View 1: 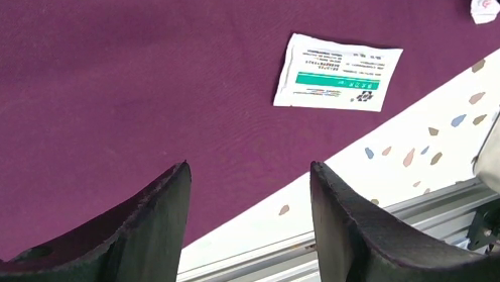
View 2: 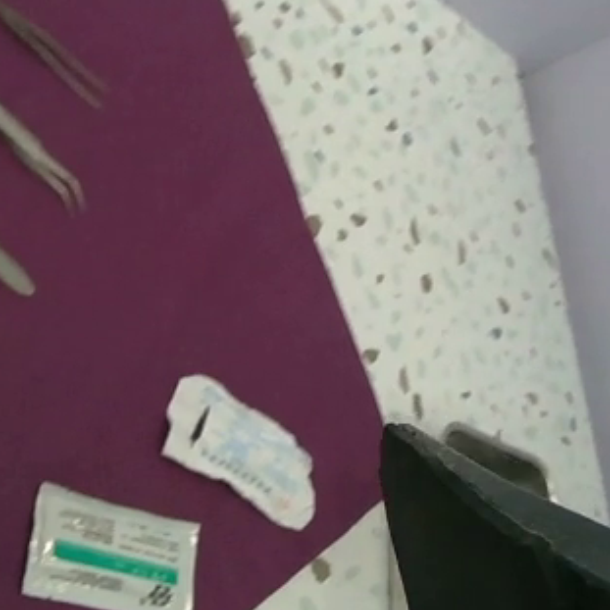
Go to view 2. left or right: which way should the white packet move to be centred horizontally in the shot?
Right
